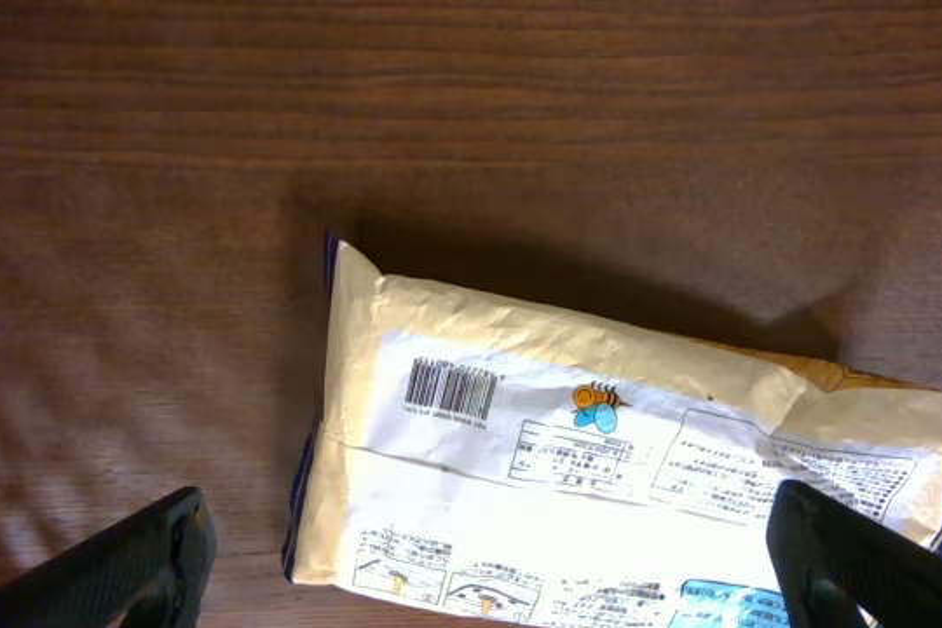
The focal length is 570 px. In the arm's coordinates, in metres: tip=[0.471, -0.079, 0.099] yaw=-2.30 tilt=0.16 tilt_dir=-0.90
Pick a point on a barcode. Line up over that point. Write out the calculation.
Barcode: at (449, 386)
Spot straight below the gripper: (486, 360)
Gap right in the image: about -0.011 m
Gap up in the image: about -0.009 m
Image right, in the arm's axes = (cos(yaw), sin(yaw)) = (cos(-2.30), sin(-2.30)) = (-0.666, -0.746)
Image up, in the arm's axes = (-sin(yaw), cos(yaw)) = (0.746, -0.666)
Move = gap right * image right + gap up * image up = -0.011 * (-0.666, -0.746) + (-0.009) * (0.746, -0.666) = (0.001, 0.014) m
New position = tip + move = (0.471, -0.079) + (0.001, 0.014) = (0.472, -0.065) m
Length of the move = sqrt(0.001^2 + 0.014^2) = 0.014 m
Lined up before the move (within 0.02 m)? 0.014 < 0.02, so yes
